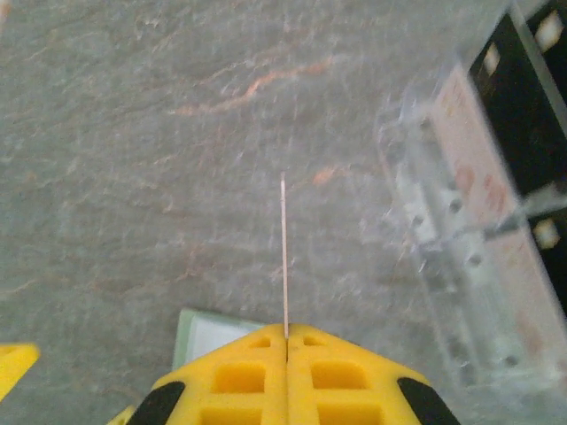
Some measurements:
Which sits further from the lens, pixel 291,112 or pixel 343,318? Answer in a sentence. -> Pixel 291,112 is farther.
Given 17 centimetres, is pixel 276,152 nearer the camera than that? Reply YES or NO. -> NO
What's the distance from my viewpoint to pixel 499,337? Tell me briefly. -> Estimated at 22.7 centimetres.
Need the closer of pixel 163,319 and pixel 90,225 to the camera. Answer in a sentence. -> I'd say pixel 163,319.
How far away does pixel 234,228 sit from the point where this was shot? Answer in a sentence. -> Its depth is about 31.3 centimetres.
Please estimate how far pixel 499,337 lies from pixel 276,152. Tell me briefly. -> roughly 21.8 centimetres
